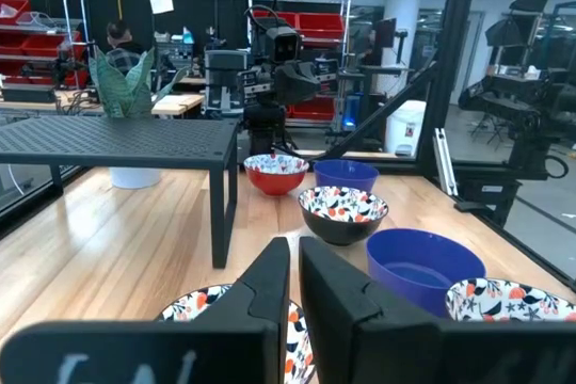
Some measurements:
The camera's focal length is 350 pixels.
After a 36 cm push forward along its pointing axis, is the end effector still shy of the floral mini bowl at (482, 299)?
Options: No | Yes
No
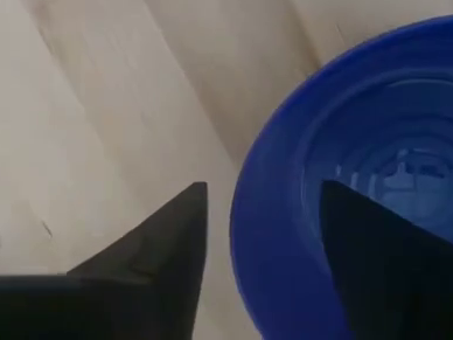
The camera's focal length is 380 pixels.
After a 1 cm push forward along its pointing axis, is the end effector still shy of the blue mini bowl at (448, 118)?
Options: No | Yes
Yes
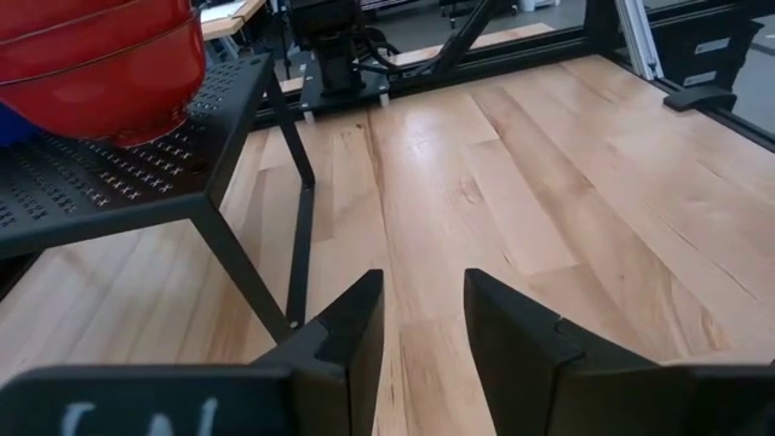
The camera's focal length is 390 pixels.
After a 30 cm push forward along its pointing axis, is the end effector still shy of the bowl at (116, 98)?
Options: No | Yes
No
